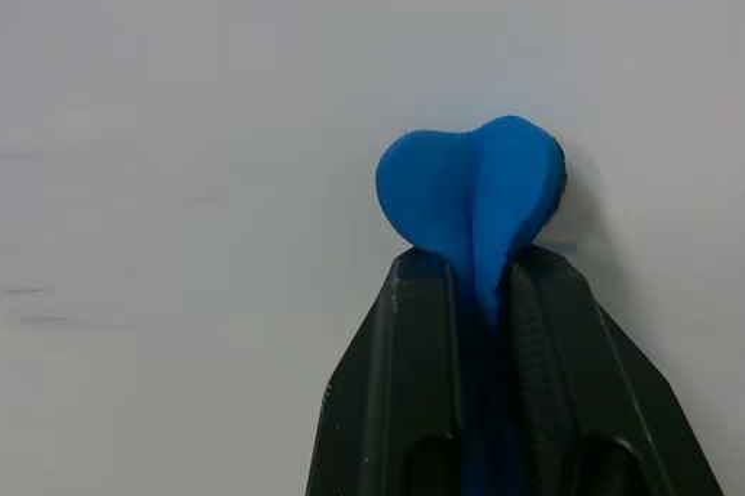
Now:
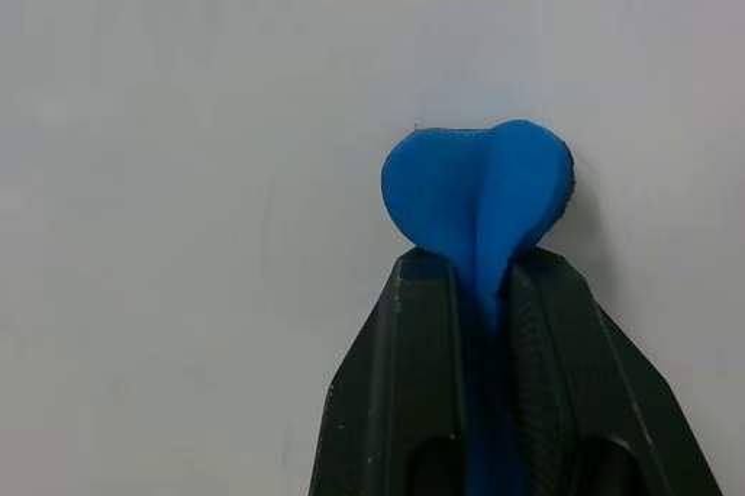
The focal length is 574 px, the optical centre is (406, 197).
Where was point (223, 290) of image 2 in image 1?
[309, 257]
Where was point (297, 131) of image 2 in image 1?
[385, 71]
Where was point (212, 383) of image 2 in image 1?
[299, 362]
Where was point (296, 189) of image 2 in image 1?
[385, 137]
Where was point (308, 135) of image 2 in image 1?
[396, 75]
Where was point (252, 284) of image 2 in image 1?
[340, 248]
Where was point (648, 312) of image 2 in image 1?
out of view
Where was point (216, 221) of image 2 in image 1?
[299, 179]
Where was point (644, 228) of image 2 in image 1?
out of view
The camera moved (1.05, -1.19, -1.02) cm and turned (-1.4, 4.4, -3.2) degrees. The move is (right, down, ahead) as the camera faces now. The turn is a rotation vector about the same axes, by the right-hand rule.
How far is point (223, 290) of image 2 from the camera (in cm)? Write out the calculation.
In image 1: (309, 257)
Lens distortion: small
Without the rotation = (309, 257) rotated by (1.4, -4.4, 3.2) degrees = (260, 237)
Shift in y = 237 - 290 = -53 px
Pixels from centre = 237 - 197 = 40 px
Depth = (focal length * move down - pixels from centre * move ahead) / shift = (574 * (-1.19) - 40 * (-1.02)) / (-53) = (-683.06 - (-40.8)) / (-53) = -642.26 / (-53) = 12.1 cm
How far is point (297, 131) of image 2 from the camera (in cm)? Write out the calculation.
In image 1: (385, 71)
Lens distortion: small
Without the rotation = (385, 71) rotated by (1.4, -4.4, 3.2) degrees = (348, 53)
Shift in y = 53 - 131 = -78 px
Pixels from centre = 53 - 197 = -144 px
Depth = (focal length * move down - pixels from centre * move ahead) / shift = (574 * (-1.19) - (-144) * (-1.02)) / (-78) = (-683.06 - 146.88) / (-78) = -829.94 / (-78) = 10.6 cm
